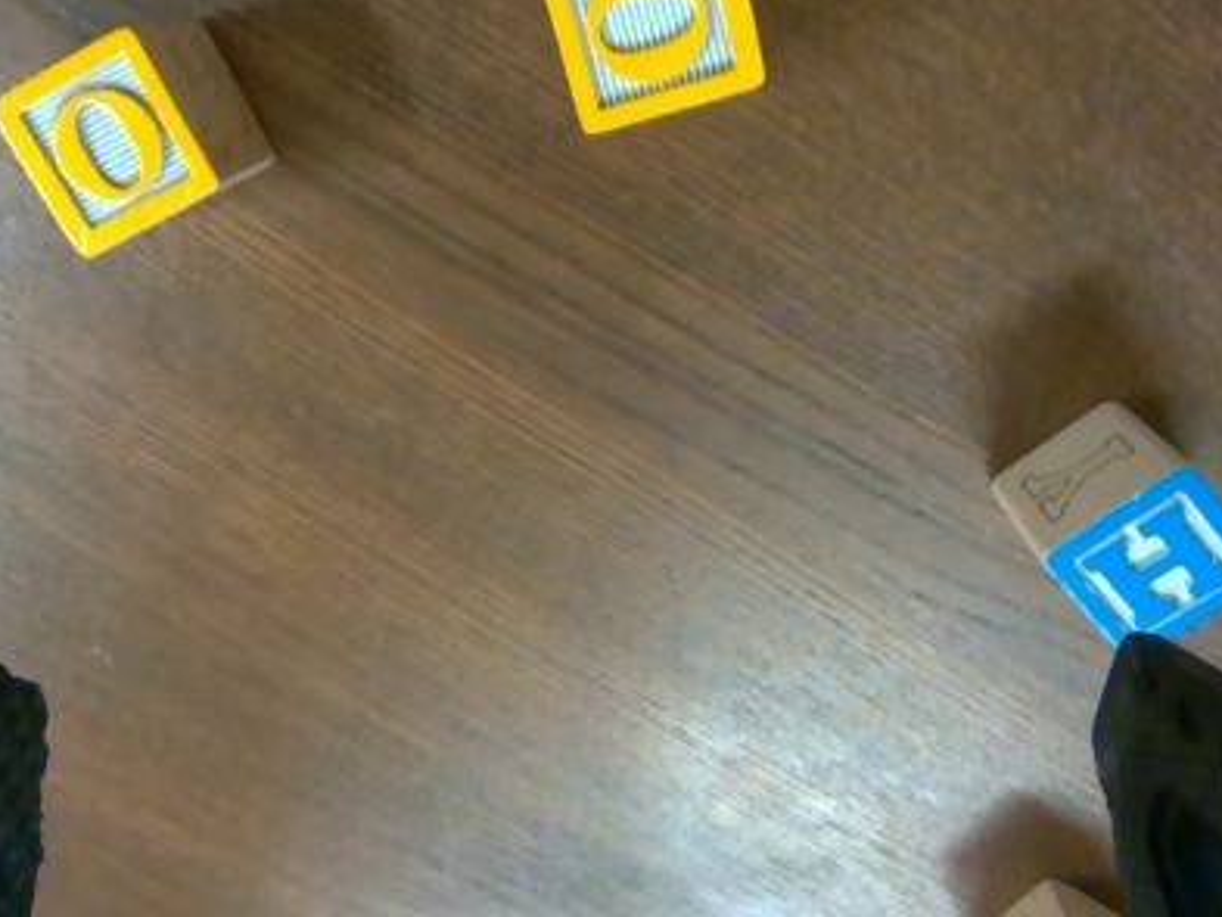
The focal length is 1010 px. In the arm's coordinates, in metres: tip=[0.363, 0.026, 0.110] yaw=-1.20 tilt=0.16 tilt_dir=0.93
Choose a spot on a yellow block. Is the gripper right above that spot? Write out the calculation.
Yellow block: at (651, 10)
Going straight down, the gripper lands at: (584, 339)
Error right in the picture ≈ 0.011 m
Error up in the picture ≈ 0.064 m
Picture right, in the arm's axes = (cos(yaw), sin(yaw)) = (cos(-1.20), sin(-1.20)) = (0.362, -0.932)
Picture up, in the arm's axes = (-sin(yaw), cos(yaw)) = (0.932, 0.362)
Move = error right × picture right + error up × picture up = 0.011 × (0.362, -0.932) + 0.064 × (0.932, 0.362) = (0.064, 0.013) m
Goal = tip + move = (0.363, 0.026) + (0.064, 0.013) = (0.427, 0.039) m
Length of the move = √(0.064² + 0.013²) = 0.065 m
Lined up (within 0.02 m)? 0.065 ≥ 0.02, so no
